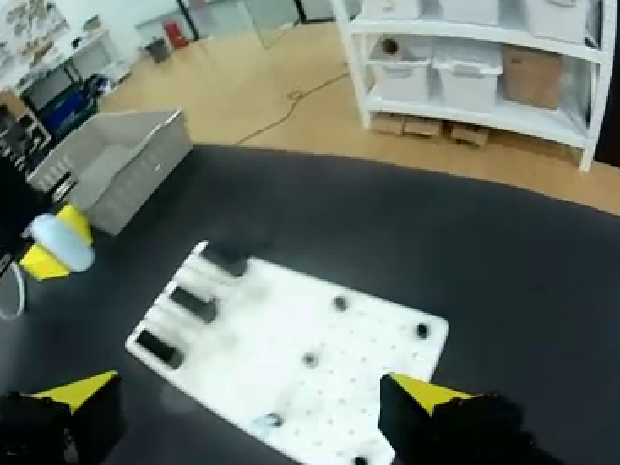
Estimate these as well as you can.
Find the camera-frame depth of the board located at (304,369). 29.5 centimetres.
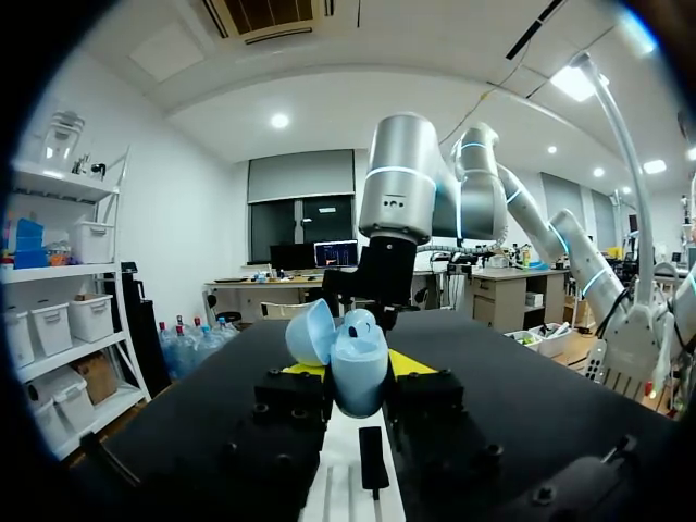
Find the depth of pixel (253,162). 286.2 centimetres.
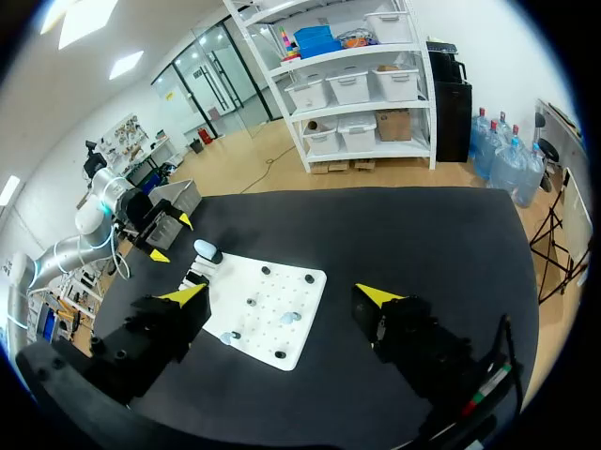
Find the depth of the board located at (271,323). 26.3 centimetres.
